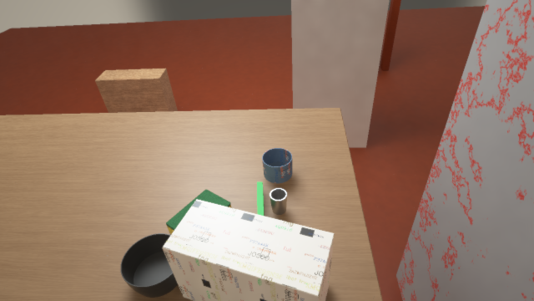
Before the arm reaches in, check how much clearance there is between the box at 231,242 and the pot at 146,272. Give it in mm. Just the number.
12
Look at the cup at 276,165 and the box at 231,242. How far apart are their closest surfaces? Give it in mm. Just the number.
205
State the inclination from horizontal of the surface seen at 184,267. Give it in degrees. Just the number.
90
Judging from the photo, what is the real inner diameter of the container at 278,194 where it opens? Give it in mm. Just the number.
31
